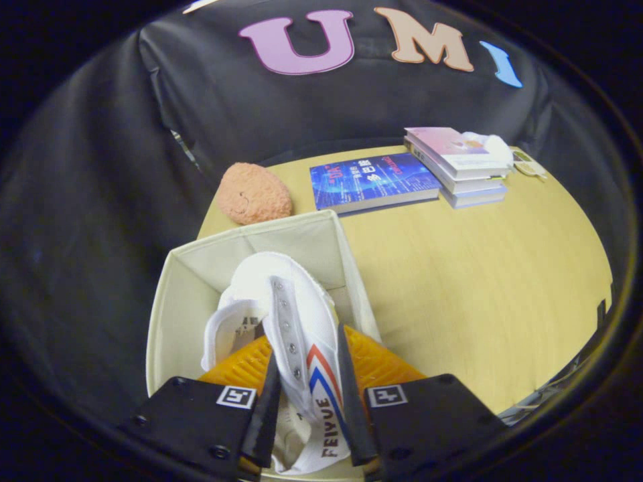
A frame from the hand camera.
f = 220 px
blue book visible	True.
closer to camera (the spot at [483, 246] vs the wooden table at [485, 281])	wooden table at [485, 281]
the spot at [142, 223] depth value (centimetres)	43.5
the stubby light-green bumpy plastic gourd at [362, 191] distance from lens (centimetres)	Can't see any stubby light-green bumpy plastic gourd.
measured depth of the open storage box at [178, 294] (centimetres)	20.2
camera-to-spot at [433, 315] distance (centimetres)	26.3
